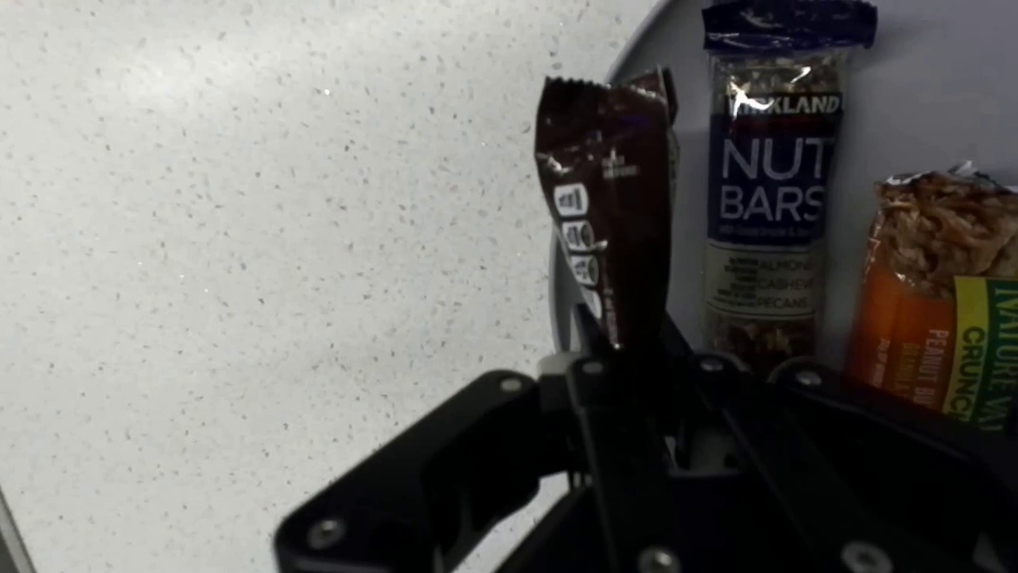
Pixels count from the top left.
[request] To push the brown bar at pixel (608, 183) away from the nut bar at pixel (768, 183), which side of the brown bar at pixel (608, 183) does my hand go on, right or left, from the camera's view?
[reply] right
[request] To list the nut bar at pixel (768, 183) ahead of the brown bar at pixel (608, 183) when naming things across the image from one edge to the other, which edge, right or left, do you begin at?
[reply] right
